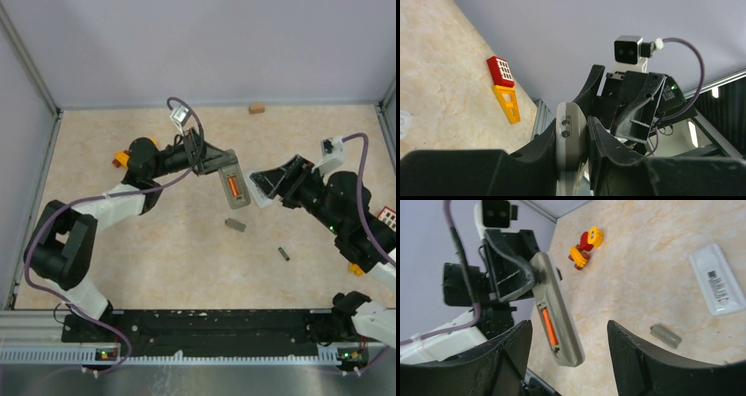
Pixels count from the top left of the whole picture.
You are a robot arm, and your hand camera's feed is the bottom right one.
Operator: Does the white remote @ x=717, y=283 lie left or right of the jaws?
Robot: The white remote @ x=717, y=283? right.
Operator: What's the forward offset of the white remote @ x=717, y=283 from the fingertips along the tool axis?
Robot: Estimated 5.1 in.
